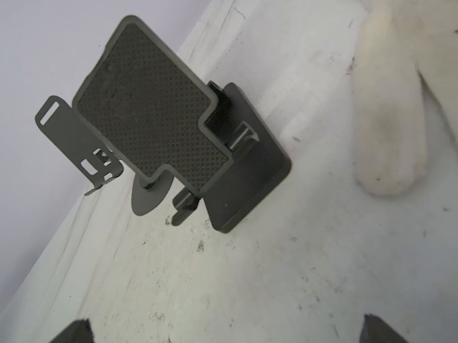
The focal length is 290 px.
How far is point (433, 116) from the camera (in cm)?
13.5
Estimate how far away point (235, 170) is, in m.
0.210
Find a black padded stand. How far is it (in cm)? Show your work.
Location: (188, 131)
Opposite edges: (92, 70), (246, 214)
Apparent size = √((246 − 92)² + (214 − 70)²) = 211 px
Real size ≈ 12.6 cm
Depth = focal length × real size ÷ apparent size = 290 × 12.6 ÷ 211 = 17.3 cm
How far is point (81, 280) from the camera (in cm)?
35.1
